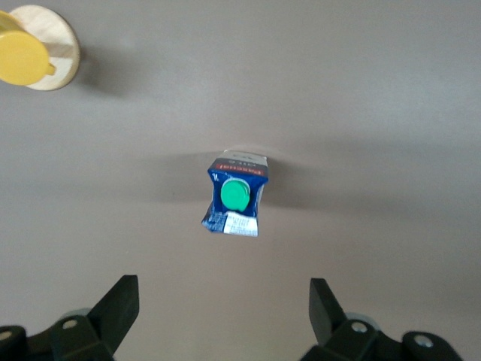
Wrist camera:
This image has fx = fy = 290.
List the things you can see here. Carton, yellow object, pale round base, black gripper fingers
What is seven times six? Forty-two
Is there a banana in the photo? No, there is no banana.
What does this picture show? A small blue carton with a green cap sits on a plain grey surface in front of two black gripper fingers, with a yellow object on a pale round base in a corner.
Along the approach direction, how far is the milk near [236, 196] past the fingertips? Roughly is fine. 16 cm
